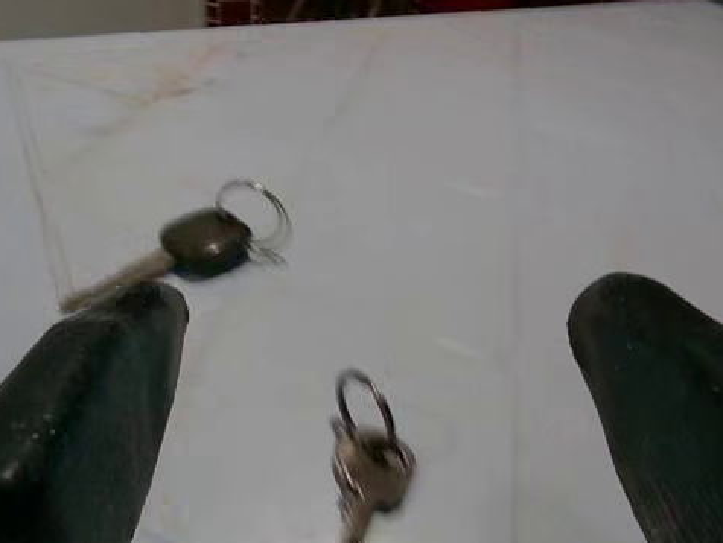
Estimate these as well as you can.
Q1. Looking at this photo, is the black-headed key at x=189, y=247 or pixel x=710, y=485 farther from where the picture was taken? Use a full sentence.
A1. Checking the black-headed key at x=189, y=247 against pixel x=710, y=485, the farther from the camera turns out to be the black-headed key at x=189, y=247.

